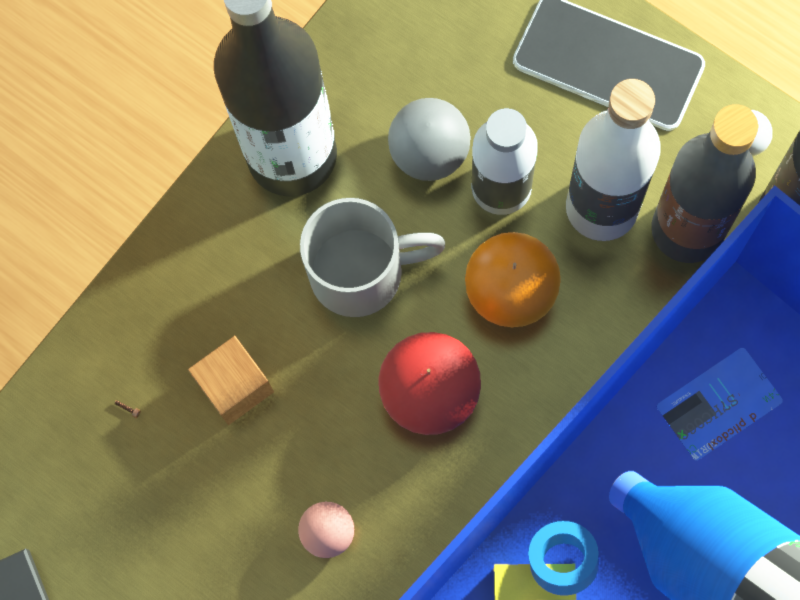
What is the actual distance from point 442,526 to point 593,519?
117 millimetres

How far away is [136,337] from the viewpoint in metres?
1.293

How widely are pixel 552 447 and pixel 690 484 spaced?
0.574ft

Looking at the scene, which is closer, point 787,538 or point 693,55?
point 787,538

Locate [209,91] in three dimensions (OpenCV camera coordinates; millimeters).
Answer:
(-257, -281, 2150)

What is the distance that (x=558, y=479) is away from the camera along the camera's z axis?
1249 mm

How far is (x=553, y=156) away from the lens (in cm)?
132.1

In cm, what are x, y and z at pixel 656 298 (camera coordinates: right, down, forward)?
(20.7, -0.1, 128.7)

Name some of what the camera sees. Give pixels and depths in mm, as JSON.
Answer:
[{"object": "ball", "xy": [326, 529], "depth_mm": 1206}, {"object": "phone", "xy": [606, 59], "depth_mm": 1333}]

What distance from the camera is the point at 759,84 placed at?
52.41 inches

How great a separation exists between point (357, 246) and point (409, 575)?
0.269 m

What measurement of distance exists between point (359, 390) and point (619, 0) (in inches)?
15.78

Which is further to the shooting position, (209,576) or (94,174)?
(94,174)

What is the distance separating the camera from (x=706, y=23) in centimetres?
215.1

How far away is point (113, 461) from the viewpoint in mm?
1268

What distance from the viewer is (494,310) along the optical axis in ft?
4.054

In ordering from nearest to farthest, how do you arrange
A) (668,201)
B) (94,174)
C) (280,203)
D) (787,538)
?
1. (787,538)
2. (668,201)
3. (280,203)
4. (94,174)

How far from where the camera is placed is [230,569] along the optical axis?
48.94 inches
